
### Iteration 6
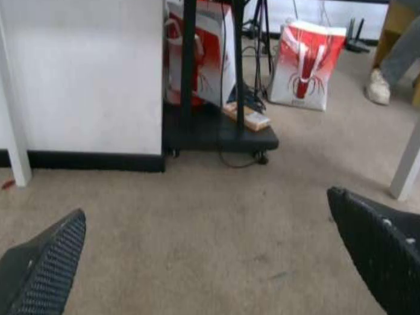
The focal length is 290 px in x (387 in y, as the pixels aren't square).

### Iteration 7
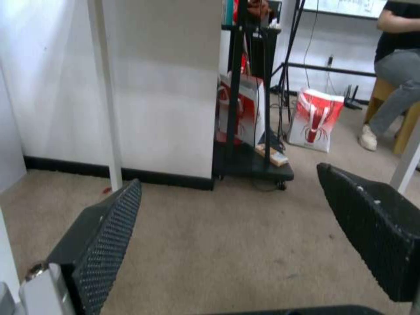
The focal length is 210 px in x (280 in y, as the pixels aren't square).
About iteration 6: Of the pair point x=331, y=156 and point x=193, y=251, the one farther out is point x=331, y=156.
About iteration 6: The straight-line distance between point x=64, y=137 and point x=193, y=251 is 19.8 inches.

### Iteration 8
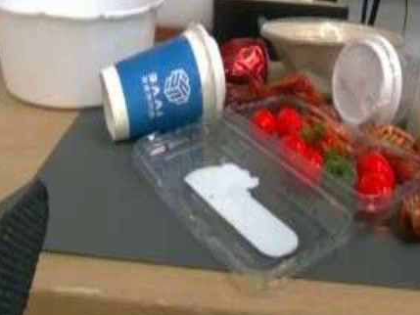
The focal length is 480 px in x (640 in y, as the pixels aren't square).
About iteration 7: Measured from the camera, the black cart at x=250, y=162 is 43.8 inches away.
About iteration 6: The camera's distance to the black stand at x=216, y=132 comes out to 42.0 inches.
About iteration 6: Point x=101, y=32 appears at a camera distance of 31.4 inches.
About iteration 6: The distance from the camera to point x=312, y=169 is 43.2 inches.
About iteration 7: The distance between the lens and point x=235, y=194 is 40.1 inches.
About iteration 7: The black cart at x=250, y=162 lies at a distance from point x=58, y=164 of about 37.1 inches.
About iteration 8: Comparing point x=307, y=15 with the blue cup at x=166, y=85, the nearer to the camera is the blue cup at x=166, y=85.
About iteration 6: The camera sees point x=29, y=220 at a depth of 28.7 inches.
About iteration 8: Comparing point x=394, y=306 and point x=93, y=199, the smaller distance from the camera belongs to point x=394, y=306.
